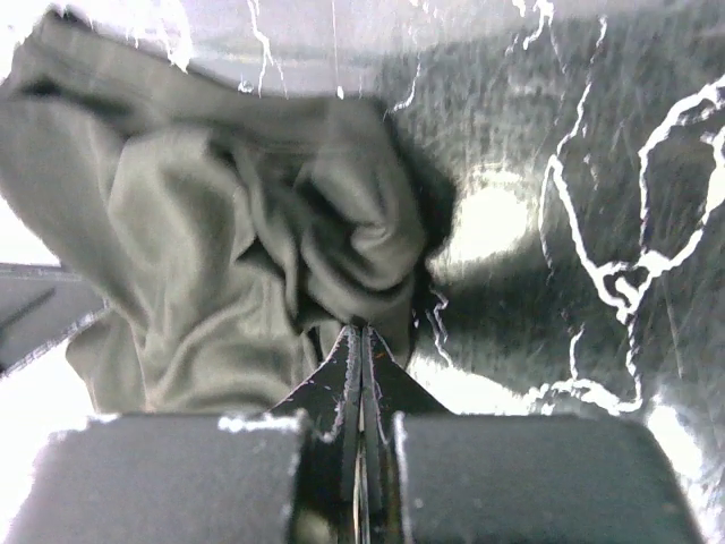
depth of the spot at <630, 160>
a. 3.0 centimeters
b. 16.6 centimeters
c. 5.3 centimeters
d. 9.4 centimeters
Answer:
d
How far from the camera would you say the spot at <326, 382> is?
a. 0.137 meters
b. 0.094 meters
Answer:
b
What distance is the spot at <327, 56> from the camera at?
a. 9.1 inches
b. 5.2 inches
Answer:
b
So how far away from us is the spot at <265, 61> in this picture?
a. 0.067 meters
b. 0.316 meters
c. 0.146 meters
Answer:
c
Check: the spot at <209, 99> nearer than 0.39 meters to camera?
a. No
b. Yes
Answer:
b
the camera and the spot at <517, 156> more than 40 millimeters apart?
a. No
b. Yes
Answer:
b
